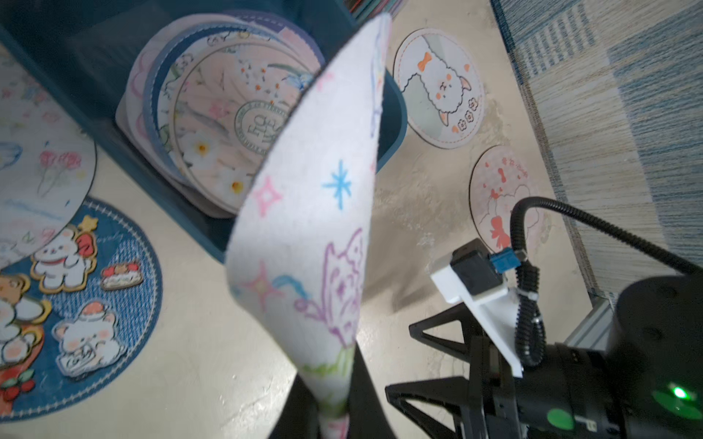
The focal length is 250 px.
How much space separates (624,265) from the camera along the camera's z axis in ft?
1.508

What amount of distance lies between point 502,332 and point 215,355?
10.49 inches

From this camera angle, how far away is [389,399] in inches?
9.31

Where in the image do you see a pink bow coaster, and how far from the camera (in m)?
(498, 202), 0.405 m

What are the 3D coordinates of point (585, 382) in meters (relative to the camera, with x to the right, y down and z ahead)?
(0.172, 0.112, 0.175)

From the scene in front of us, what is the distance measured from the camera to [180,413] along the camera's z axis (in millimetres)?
238

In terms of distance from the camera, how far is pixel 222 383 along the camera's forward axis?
25.2cm

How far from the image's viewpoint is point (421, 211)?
0.350 metres

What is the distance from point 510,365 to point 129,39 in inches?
17.29

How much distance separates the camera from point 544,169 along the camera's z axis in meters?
0.455

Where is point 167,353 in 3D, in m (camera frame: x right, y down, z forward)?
(-0.171, 0.125, 0.237)

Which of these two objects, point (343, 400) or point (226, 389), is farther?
point (226, 389)

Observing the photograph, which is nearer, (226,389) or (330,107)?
(330,107)

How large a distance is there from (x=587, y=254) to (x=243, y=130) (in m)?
0.654

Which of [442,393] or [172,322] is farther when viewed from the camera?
[172,322]

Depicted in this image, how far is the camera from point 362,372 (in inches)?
2.99

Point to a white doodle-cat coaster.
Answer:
[311,227]

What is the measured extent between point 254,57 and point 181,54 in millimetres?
65

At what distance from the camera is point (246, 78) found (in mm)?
236
